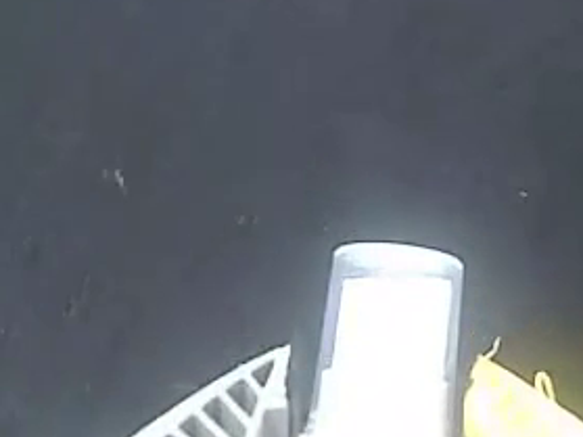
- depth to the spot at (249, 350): 0.250 m.
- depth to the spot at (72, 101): 0.272 m.
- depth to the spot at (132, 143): 0.266 m.
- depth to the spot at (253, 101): 0.257 m.
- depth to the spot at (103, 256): 0.265 m.
